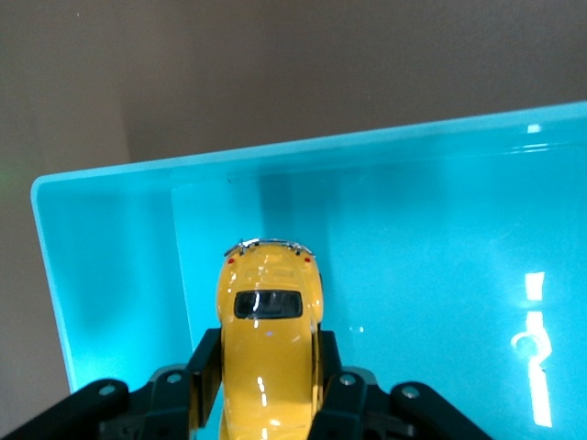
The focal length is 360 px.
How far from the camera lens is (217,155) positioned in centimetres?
14.9

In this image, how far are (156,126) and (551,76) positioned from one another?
26.9 centimetres

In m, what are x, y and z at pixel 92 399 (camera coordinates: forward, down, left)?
(0.104, 0.052, 0.060)

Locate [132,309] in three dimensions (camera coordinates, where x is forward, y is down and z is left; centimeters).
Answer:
(25.6, 6.4, 11.8)

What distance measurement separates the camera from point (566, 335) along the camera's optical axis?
0.644 feet

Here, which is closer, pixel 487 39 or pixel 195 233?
pixel 487 39

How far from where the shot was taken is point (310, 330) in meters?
0.15

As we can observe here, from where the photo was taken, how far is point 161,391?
0.11m

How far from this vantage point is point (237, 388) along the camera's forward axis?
0.14 m

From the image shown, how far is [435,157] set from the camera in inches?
8.12

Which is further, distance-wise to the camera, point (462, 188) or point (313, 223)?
point (313, 223)

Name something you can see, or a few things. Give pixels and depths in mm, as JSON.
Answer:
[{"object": "car", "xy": [268, 344], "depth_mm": 141}]

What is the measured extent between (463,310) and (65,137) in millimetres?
371

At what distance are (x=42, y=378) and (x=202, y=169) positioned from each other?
16.54 inches

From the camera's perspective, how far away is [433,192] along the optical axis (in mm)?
211

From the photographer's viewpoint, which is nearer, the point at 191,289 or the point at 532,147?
the point at 532,147

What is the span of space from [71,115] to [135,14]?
116 millimetres

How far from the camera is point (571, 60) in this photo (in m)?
0.17
